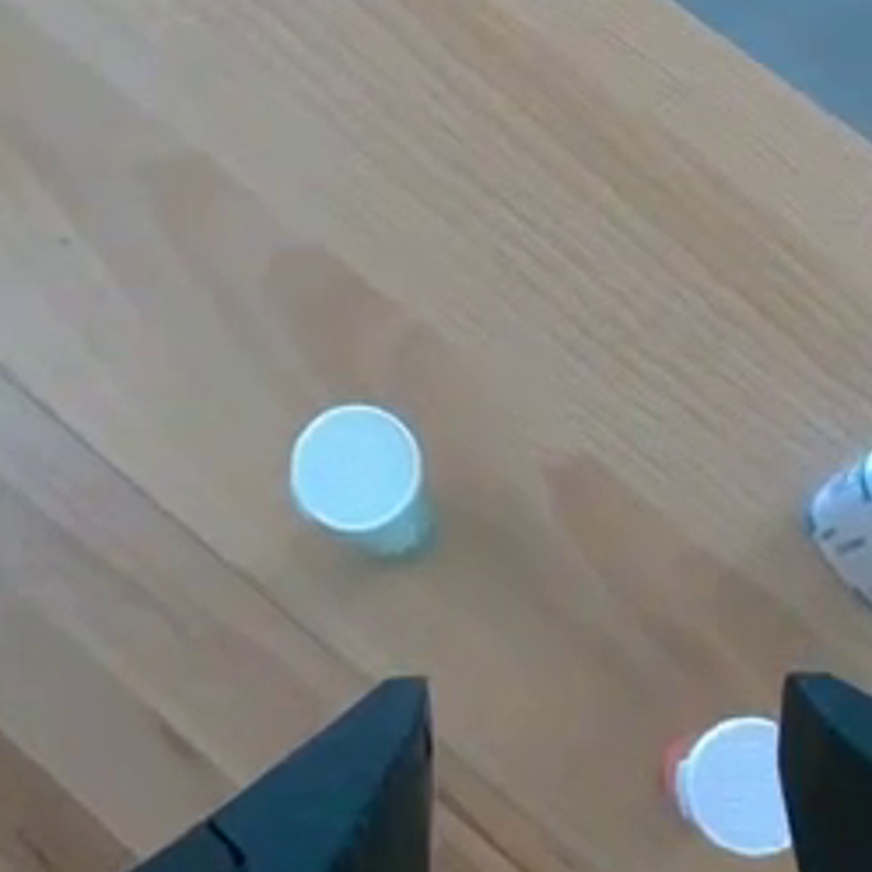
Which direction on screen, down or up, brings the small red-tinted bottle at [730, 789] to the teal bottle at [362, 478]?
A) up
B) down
A
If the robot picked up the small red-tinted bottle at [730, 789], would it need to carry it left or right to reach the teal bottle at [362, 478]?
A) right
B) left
B
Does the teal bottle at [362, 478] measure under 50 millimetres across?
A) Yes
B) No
A
